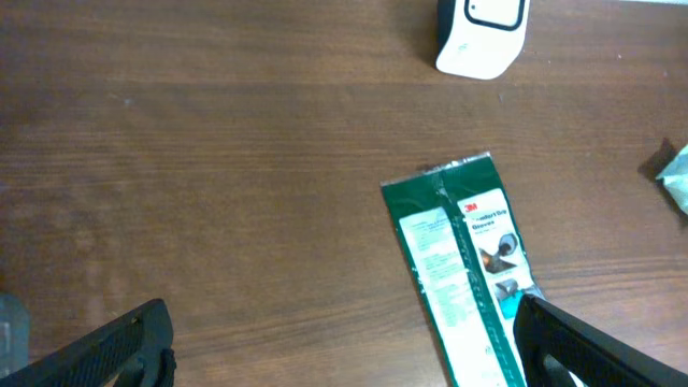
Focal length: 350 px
| distance the spot at pixel (427, 215) to the spot at pixel (506, 131) (centimetres) | 16.6 |
| the spot at pixel (506, 131) range from camera (centimetres) | 43.8 |
| the spot at pixel (427, 215) z-depth (centimetres) | 37.5 |
| the spot at pixel (116, 152) camera distance (centimetres) | 33.2 |
| distance camera to the spot at pixel (255, 199) (centimetres) | 35.0 |
| the spot at pixel (95, 215) / the spot at pixel (116, 152) distance (centimetres) | 6.3 |
| Distance (the spot at pixel (255, 199), the spot at pixel (54, 191)) (centimetres) | 17.7 |
